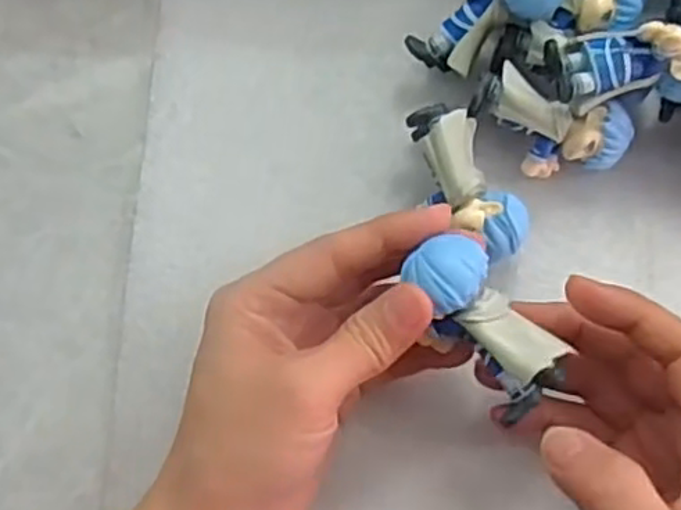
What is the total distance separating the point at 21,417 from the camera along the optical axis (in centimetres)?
32.0

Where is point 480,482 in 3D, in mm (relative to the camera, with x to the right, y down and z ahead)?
(52, 85, 316)

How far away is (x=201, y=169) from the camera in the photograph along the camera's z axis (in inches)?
13.40

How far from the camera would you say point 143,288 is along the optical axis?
32.3cm

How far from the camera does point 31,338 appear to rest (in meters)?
0.327

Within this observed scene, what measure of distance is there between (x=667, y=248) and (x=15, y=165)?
0.267 metres

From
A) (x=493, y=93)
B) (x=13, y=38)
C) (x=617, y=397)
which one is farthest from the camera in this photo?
(x=13, y=38)

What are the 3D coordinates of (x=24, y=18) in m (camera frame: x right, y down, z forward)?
(-0.138, -0.103, 0.367)

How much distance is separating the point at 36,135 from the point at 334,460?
0.183 m

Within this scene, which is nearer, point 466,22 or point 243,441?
point 243,441

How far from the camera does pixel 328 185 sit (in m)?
0.343

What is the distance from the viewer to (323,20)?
36.3 centimetres

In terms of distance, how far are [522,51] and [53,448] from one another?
0.772 feet

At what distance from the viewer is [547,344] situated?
27.2cm

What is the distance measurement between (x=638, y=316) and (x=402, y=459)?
0.336ft

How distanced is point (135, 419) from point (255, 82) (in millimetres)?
145

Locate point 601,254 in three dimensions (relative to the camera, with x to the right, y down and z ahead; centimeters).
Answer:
(10.3, 0.0, 33.8)

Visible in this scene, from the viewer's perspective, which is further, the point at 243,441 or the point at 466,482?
the point at 466,482

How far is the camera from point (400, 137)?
1.138 ft

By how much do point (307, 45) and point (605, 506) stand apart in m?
0.219

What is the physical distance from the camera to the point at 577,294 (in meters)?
0.276

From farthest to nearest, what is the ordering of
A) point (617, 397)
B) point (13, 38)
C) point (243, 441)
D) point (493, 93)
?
point (13, 38), point (493, 93), point (617, 397), point (243, 441)
